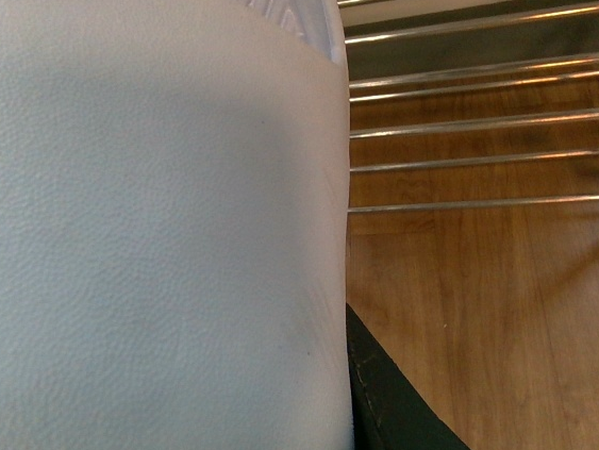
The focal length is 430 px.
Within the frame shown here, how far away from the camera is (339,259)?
7.6 cm

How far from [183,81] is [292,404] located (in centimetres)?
5.1

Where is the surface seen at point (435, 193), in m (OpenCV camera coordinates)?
(0.174, -0.041, 0.544)

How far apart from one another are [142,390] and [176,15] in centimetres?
5.4

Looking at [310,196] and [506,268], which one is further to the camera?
[506,268]

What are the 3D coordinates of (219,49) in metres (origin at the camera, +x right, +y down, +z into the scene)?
(-0.012, -0.027, 0.064)

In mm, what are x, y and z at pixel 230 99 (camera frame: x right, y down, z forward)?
(-10, -19, 64)

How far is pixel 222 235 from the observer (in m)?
0.06

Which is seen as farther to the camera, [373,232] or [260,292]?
[373,232]

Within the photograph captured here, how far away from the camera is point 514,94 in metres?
0.56

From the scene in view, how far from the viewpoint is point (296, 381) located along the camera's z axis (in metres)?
0.06

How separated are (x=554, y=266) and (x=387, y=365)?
0.48m

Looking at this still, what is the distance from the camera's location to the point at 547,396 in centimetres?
42.8

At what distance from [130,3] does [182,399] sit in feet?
0.18

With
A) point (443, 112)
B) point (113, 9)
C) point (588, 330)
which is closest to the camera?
point (113, 9)

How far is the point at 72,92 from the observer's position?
0.185 ft

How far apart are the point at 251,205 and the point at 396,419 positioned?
3.9 cm

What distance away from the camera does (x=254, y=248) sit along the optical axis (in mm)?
64

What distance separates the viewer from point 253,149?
65 millimetres

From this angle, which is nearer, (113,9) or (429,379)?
(113,9)

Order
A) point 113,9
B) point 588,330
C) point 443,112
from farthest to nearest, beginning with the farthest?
point 443,112
point 588,330
point 113,9

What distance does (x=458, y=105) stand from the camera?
56.9cm
